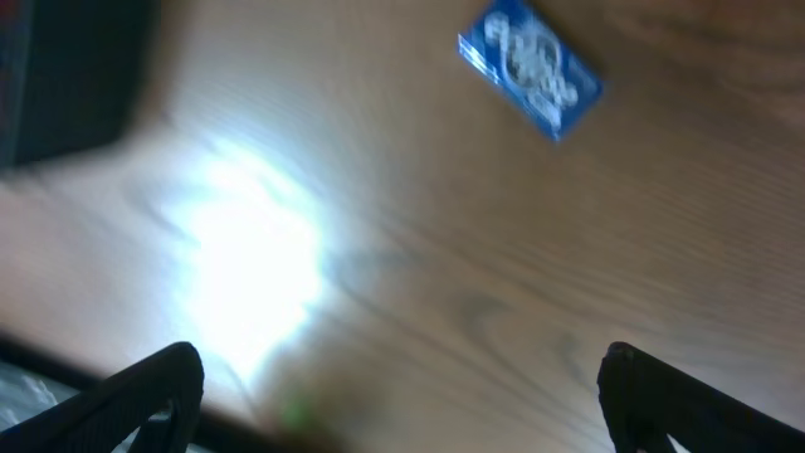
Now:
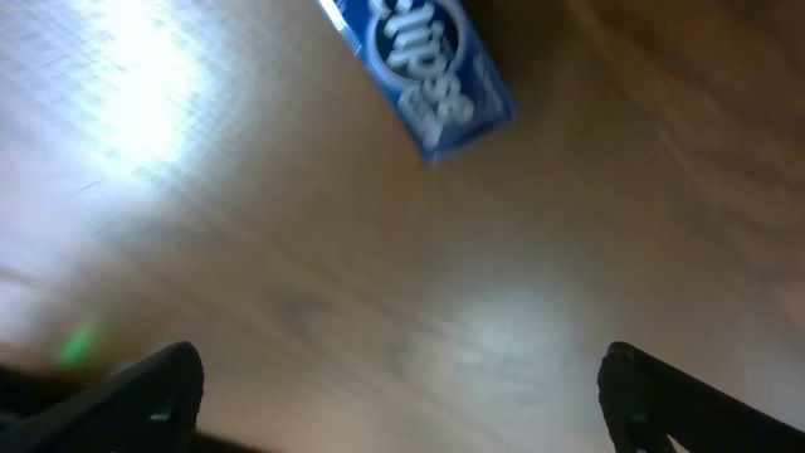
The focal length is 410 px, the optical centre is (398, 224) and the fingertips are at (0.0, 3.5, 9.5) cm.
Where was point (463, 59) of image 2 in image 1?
[562, 63]
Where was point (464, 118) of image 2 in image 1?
[573, 100]
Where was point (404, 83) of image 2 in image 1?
[529, 89]
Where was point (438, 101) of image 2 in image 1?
[553, 94]
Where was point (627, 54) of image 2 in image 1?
[668, 38]
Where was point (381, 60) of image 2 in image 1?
[513, 80]
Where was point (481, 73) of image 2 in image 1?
[575, 68]
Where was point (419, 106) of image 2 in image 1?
[541, 101]
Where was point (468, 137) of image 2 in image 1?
[578, 114]
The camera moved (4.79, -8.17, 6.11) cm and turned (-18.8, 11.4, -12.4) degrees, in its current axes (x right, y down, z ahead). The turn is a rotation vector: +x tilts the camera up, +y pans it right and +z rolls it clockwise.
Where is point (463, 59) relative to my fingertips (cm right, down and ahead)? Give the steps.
In image 1: (562, 63)
Lens distortion: small
With the camera's turn undone = (562, 63) rotated by (18.8, -11.4, 12.4) degrees = (544, -63)
Shift in y = -63 − 59 = -122 px
Pixels from centre = -63 − 224 = -287 px
Depth = (focal length × move down − pixels from centre × move ahead) / shift = (410 × (-8.17) − (-287) × 6.11) / (-122) = (-3349.7 − (-1753.57)) / (-122) = -1596.13 / (-122) = 13.1 cm
Right of the camera = (x − centre x) × depth / focal length = (463 − 398) × 13.1 / 410 = 2.1 cm
Down from the camera = (y − centre y) × depth / focal length = (59 − 224) × 13.1 / 410 = -5.3 cm
From the fingertips = (right, down, depth) − fingertips = (2.1, -5.3, 13.1) − (0.0, 3.5, 9.5) = (2.1, -8.8, 3.6) cm
Between the fingers? no
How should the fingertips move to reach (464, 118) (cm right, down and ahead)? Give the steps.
In image 1: (573, 100)
Lens distortion: small
With the camera's turn undone = (573, 100) rotated by (18.8, -11.4, 12.4) degrees = (540, -14)
Shift in y = -14 − 118 = -132 px
Pixels from centre = -14 − 224 = -238 px
Depth = (focal length × move down − pixels from centre × move ahead) / shift = (410 × (-8.17) − (-238) × 6.11) / (-132) = (-3349.7 − (-1454.18)) / (-132) = -1895.52 / (-132) = 14.4 cm
Right of the camera = (x − centre x) × depth / focal length = (464 − 398) × 14.4 / 410 = 2.3 cm
Down from the camera = (y − centre y) × depth / focal length = (118 − 224) × 14.4 / 410 = -3.7 cm
From the fingertips = (right, down, depth) − fingertips = (2.3, -3.7, 14.4) − (0.0, 3.5, 9.5) = (2.3, -7.2, 4.9) cm
Between the fingers? no
